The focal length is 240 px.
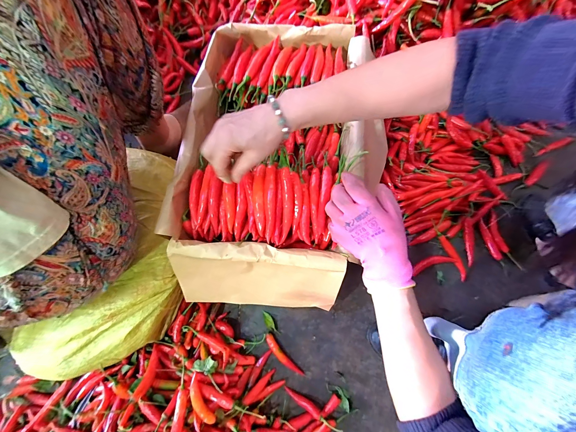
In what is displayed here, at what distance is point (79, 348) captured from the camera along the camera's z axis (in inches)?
17.19

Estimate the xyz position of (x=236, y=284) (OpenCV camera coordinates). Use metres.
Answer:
(-0.097, 0.129, 0.459)

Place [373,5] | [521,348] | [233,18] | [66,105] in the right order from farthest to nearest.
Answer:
[233,18] > [373,5] > [66,105] > [521,348]

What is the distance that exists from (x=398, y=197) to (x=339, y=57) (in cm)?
34.1

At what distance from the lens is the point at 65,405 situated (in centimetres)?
48.8

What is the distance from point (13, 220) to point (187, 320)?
38.3cm

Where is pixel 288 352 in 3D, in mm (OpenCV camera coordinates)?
(1, 303, 540)

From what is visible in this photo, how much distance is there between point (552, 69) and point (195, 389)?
661 mm

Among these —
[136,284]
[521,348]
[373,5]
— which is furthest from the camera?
[373,5]

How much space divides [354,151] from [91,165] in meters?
0.381

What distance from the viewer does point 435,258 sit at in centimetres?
57.1

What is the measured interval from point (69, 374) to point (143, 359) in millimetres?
118

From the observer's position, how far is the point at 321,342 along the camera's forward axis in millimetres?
550

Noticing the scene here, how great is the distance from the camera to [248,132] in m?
0.285

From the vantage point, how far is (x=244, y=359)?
20.73 inches

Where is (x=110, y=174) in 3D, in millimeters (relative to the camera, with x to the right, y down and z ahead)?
(-234, -55, 322)

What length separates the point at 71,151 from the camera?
10.90 inches

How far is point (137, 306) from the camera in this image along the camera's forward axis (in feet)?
1.476

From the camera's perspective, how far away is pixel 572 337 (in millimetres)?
171

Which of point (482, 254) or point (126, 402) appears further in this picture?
point (482, 254)

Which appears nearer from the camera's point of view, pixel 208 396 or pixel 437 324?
pixel 437 324

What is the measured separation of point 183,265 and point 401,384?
362mm

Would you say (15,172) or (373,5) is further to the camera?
(373,5)
